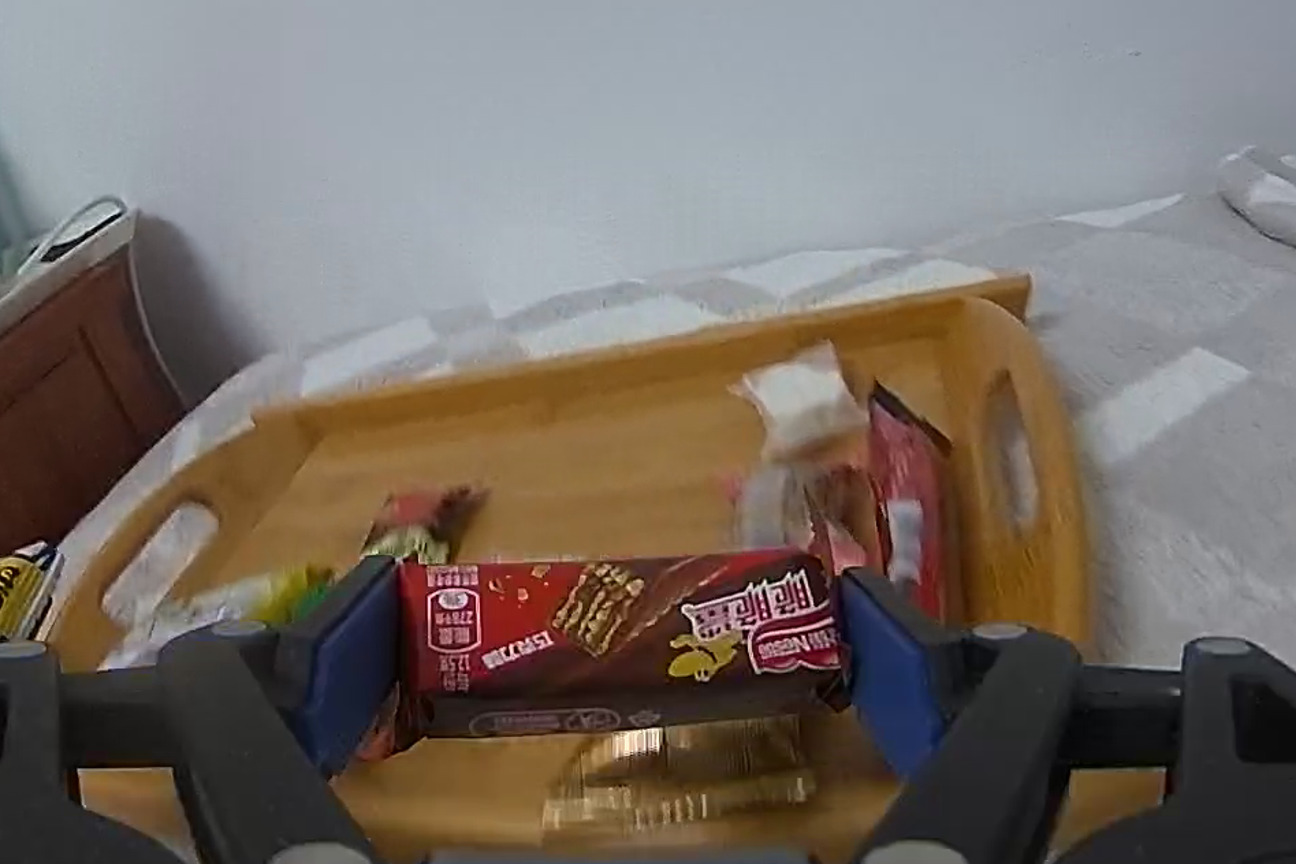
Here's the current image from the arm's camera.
how long is the red wafer bar at <621, 640>
Use centimetres. Return JSON.
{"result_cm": 6.0}

